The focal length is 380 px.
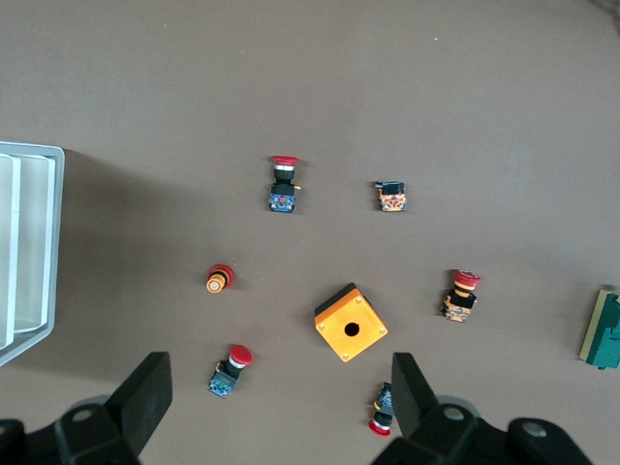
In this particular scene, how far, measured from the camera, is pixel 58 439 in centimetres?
9.8

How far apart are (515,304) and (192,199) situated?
0.53m

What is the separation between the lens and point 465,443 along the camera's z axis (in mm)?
95

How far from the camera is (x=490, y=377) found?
0.62 meters

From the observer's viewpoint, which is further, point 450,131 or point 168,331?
point 168,331

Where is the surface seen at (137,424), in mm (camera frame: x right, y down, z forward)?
(-58, 62, 122)

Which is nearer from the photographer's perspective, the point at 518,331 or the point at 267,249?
the point at 267,249

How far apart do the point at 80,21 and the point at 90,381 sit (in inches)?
21.09

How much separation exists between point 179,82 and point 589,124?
23.65 inches

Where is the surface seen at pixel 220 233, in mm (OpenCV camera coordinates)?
(-139, -4, 565)

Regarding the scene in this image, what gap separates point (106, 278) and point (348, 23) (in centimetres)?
51.6

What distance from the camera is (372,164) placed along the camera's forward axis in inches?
21.78

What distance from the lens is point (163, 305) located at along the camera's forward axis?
58.2 centimetres

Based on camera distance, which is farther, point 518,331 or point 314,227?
point 518,331

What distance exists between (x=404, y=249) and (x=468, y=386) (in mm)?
263

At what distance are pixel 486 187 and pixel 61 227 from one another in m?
0.64

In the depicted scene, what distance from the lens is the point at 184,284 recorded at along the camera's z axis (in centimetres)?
57.7

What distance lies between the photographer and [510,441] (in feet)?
0.32

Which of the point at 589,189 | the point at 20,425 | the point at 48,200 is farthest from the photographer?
the point at 589,189

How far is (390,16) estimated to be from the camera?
0.52m

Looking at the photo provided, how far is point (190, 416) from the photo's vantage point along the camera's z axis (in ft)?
2.03

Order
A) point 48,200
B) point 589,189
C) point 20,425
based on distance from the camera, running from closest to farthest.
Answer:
point 20,425
point 48,200
point 589,189

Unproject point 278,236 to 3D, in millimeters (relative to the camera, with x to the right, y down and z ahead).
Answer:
(-52, 0, 568)
